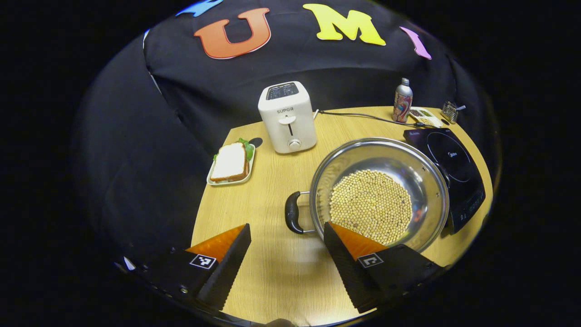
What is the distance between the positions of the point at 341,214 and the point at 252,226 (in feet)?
0.569

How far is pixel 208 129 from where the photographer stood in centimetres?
56.3

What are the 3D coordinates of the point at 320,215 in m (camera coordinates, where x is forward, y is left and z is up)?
(0.210, -0.048, -0.086)

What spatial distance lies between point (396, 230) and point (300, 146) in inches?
11.83

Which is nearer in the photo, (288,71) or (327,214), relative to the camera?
(327,214)

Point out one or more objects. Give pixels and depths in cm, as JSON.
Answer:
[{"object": "white toaster", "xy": [287, 117], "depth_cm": 28.8}, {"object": "sandwich", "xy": [230, 163], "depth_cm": 34.8}, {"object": "tabletop", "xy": [272, 181], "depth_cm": 32.8}, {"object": "can", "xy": [402, 100], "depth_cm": 30.5}]

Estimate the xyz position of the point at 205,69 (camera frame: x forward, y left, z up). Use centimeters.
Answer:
(36.8, 32.2, 42.0)

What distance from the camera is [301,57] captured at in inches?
14.92

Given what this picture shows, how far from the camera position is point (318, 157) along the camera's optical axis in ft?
1.144

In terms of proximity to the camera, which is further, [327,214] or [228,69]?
[228,69]

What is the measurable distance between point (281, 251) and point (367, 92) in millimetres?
677

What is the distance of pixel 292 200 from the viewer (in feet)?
0.735

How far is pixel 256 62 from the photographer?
38.3 cm

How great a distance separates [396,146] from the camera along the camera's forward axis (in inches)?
9.24

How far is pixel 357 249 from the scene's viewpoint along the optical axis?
0.271 feet

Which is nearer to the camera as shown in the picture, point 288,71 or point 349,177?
point 349,177

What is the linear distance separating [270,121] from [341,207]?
0.800 feet

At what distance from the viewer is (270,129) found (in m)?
0.316
